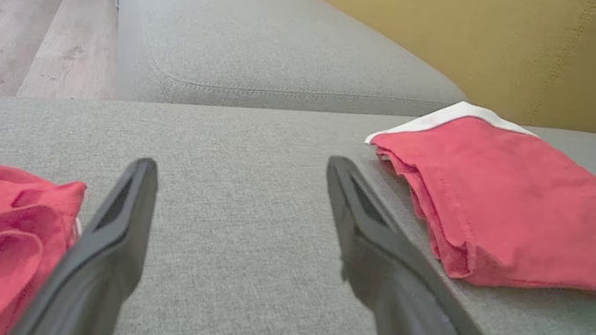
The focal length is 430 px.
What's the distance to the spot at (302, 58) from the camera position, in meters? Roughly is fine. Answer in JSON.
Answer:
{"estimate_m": 0.65}
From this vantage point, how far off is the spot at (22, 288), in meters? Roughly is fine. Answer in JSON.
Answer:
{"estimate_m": 0.14}
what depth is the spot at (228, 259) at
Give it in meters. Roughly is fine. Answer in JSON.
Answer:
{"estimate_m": 0.22}
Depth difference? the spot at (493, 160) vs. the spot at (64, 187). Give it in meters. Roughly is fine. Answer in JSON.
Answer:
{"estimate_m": 0.13}
